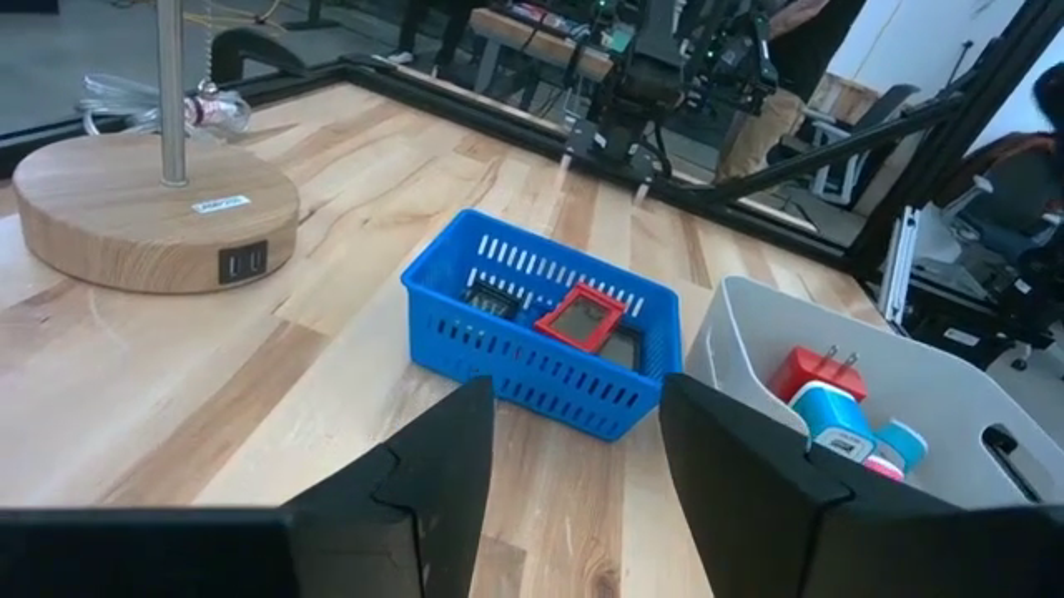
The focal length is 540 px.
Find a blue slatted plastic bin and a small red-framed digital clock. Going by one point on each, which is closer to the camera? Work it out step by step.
Blue slatted plastic bin: at (559, 381), depth ≈ 28.2 cm
Small red-framed digital clock: at (582, 321), depth ≈ 31.8 cm
Compare the depths: 28.2 < 31.8
Answer: blue slatted plastic bin
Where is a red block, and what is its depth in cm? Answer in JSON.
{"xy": [807, 366], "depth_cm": 33.6}
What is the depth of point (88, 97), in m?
0.365
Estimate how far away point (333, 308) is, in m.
0.327
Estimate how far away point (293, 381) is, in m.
0.270
